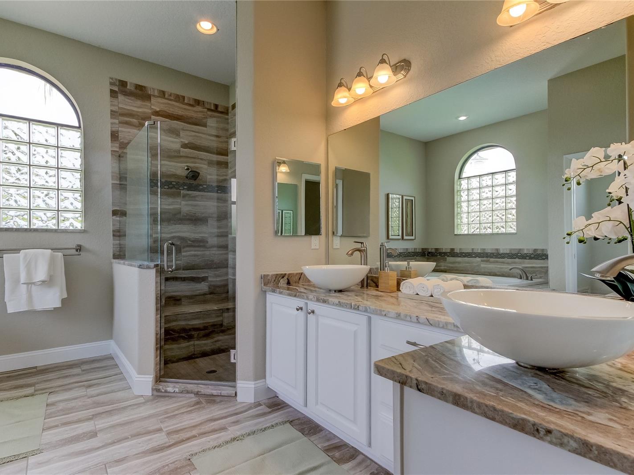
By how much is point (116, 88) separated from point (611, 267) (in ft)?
13.5

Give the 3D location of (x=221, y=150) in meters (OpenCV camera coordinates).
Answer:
(-0.88, -0.80, 3.05)

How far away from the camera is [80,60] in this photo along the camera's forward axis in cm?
321

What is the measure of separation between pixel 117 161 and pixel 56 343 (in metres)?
1.87

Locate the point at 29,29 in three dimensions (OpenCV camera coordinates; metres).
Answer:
(-2.64, -1.91, 2.97)

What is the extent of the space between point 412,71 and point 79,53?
323cm

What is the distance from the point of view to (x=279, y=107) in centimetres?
246

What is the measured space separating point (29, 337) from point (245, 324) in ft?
7.22

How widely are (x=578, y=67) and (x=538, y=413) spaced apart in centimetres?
153

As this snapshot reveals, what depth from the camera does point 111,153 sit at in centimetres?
335

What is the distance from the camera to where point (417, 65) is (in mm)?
2037

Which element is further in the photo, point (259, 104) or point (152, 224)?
point (152, 224)

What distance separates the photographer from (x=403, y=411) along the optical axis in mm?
763

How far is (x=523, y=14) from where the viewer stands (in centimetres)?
153

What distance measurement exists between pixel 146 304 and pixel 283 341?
1.15 meters

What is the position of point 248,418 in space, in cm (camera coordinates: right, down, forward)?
(-44, 117, 214)

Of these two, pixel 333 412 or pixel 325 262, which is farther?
pixel 325 262

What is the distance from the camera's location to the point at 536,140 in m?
1.58

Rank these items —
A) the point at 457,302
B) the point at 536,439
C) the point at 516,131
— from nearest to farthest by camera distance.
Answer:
the point at 536,439 < the point at 457,302 < the point at 516,131

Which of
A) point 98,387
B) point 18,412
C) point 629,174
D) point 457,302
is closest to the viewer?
point 457,302

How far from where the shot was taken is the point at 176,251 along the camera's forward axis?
2.97 metres

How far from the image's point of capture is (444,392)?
660 mm
